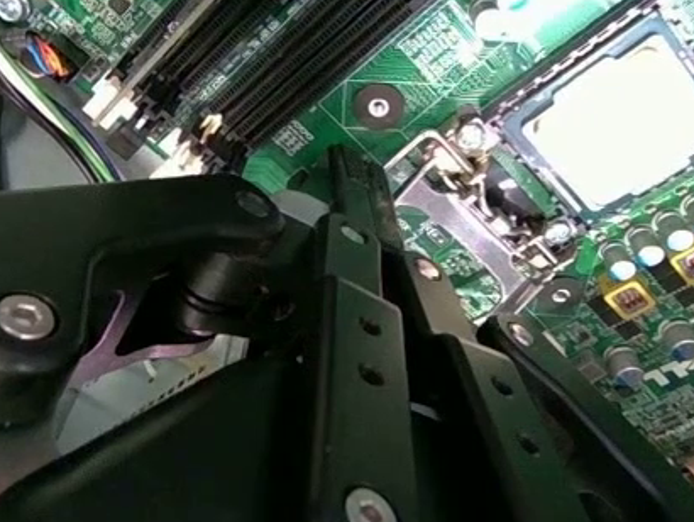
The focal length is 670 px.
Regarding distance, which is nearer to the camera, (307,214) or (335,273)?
(335,273)

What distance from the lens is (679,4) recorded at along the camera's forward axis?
0.140m

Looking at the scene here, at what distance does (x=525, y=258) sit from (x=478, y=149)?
0.109 feet

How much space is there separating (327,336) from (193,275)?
31mm

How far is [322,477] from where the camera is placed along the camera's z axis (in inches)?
2.64

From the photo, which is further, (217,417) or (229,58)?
(229,58)

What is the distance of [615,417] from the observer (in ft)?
0.359

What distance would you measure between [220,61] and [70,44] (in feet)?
0.118

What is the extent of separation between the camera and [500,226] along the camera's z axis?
0.168m

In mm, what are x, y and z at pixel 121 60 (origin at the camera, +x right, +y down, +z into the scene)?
(-49, -44, 141)

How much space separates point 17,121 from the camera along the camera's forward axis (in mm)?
173

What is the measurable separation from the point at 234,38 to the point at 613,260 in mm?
108

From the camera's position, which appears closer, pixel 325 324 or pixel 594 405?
pixel 325 324

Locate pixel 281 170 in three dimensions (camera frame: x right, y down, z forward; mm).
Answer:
(-17, -23, 169)

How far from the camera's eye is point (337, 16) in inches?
5.42

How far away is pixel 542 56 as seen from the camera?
14.8cm

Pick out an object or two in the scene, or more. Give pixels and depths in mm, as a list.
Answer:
- dark square socket (584, 58): 144 mm

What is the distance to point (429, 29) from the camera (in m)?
0.144
